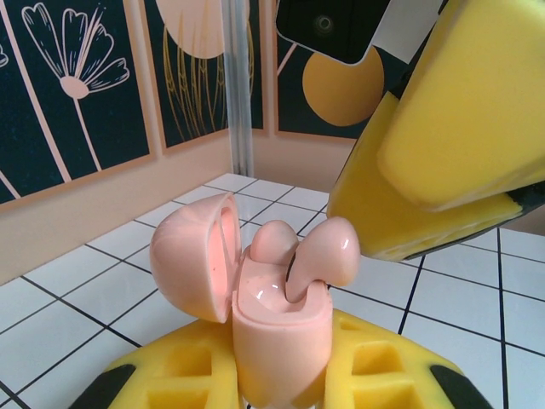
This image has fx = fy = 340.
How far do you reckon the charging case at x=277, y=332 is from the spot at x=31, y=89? about 54.4 centimetres
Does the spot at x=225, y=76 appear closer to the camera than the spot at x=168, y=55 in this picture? no
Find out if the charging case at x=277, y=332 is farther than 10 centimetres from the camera no
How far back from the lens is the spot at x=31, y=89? about 45.4 centimetres
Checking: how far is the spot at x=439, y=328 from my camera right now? about 38.3 centimetres
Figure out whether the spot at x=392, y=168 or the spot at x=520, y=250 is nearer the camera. the spot at x=392, y=168
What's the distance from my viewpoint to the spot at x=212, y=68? about 75.3 centimetres
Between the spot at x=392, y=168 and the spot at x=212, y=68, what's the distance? about 76.8 centimetres
